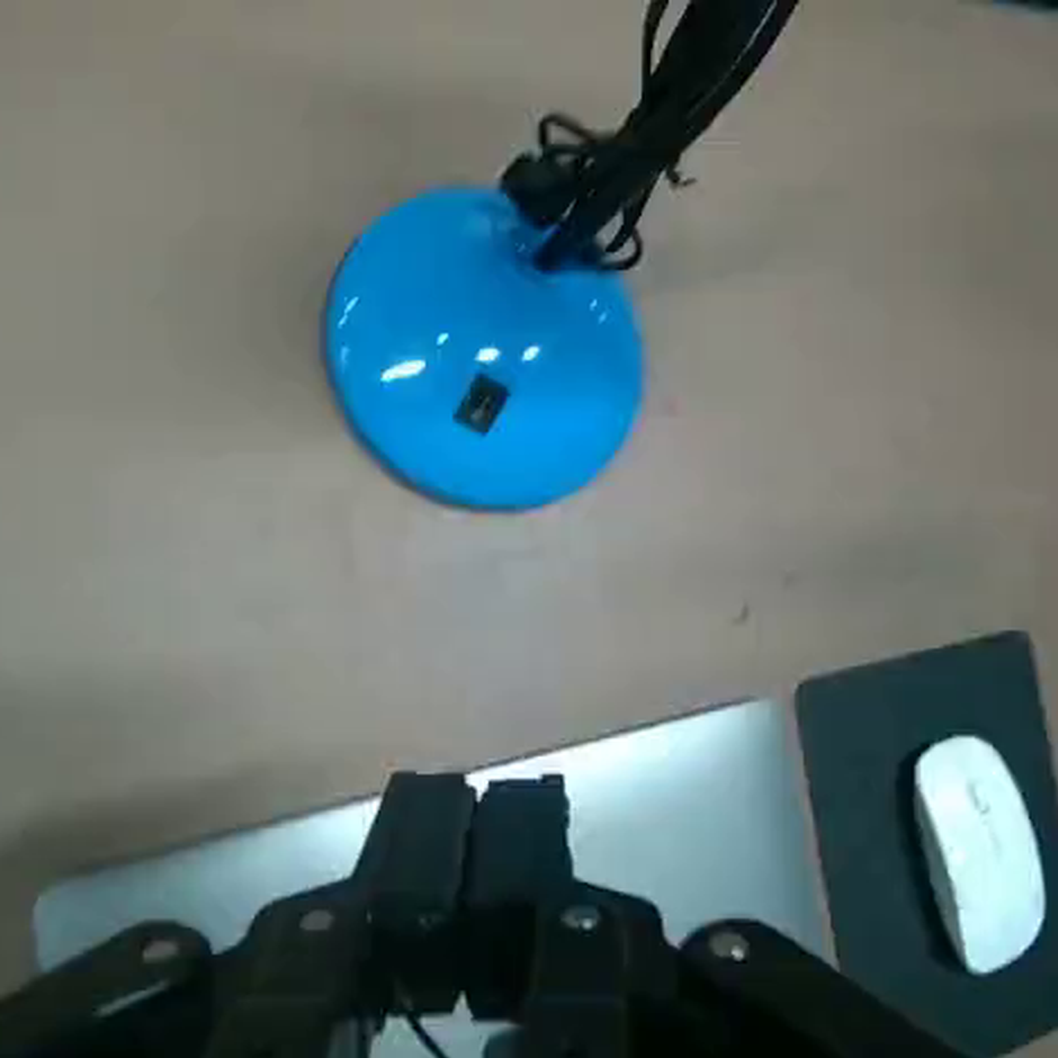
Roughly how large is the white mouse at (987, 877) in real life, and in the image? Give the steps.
Physical size ~ 11.3 cm
Endpoints: (952, 737), (1009, 962)
Size in the image = sqrt((1009 - 952)**2 + (962 - 737)**2) = 232 px
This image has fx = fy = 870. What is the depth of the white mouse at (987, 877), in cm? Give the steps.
Depth = focal length * physical size / size in the image = 870 * 11.3 / 232 = 42.4 cm
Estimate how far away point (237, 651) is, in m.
0.326
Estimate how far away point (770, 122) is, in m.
0.449
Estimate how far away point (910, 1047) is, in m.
0.082
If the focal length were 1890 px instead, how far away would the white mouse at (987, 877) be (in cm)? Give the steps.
Depth = focal length * physical size / size in the image = 1890 * 11.3 / 232 = 92.1 cm
